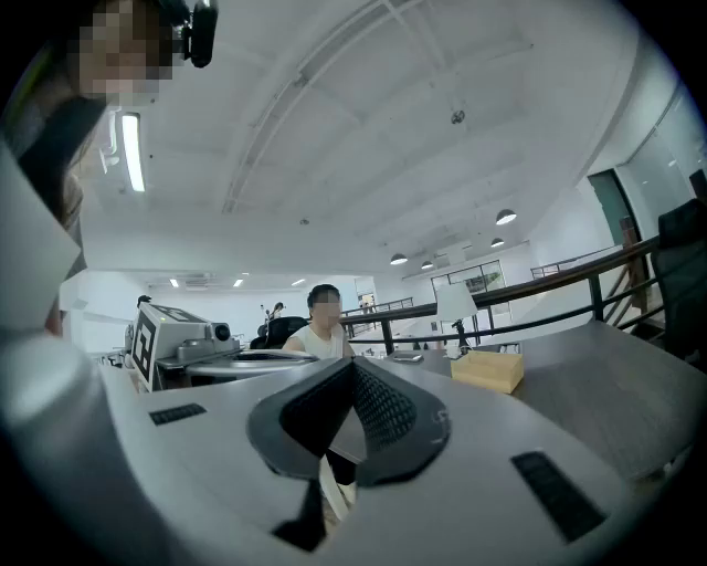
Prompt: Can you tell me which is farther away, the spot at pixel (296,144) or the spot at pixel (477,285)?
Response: the spot at pixel (477,285)

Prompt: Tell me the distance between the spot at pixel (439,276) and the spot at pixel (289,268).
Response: about 19.0 ft

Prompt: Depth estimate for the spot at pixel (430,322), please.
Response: about 22.9 ft

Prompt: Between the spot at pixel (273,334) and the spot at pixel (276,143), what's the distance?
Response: about 8.8 ft

